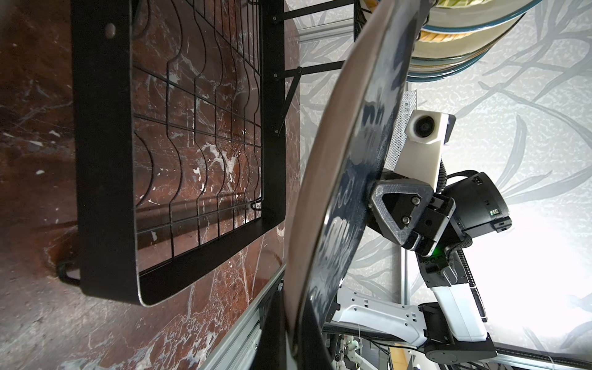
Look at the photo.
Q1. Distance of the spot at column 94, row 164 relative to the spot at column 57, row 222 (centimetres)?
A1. 5.8

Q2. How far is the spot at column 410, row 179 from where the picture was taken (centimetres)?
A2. 20.5

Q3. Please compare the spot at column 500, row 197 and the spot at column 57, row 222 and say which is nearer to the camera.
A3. spot at column 57, row 222

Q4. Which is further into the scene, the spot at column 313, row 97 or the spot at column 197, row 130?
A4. spot at column 313, row 97

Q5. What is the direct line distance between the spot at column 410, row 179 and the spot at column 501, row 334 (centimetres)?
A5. 87.2

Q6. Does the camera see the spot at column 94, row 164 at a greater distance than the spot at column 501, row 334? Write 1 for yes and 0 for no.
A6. 0

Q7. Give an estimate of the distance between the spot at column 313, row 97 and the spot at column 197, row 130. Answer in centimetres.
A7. 63.3

